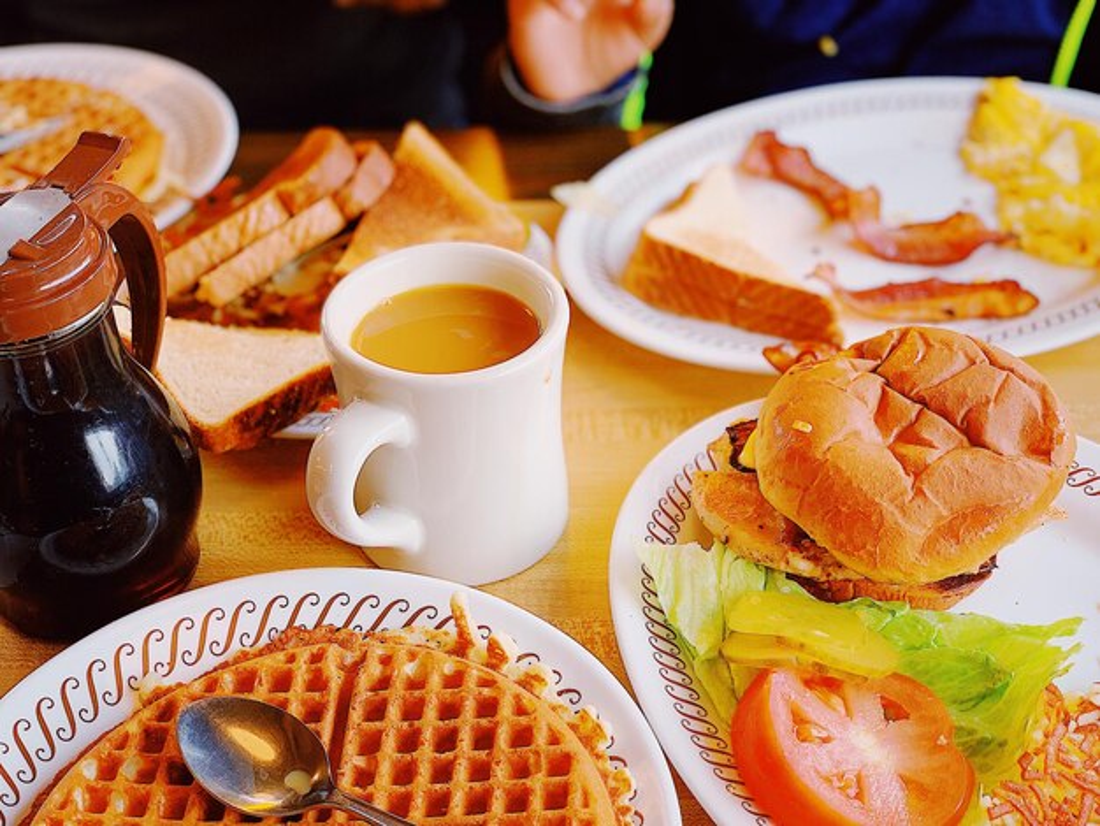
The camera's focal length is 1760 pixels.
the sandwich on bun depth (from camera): 534 millimeters
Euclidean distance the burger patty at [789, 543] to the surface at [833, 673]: 47 millimeters
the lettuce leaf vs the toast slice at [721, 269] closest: the lettuce leaf
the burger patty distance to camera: 553 millimeters
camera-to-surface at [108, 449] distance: 523 millimeters
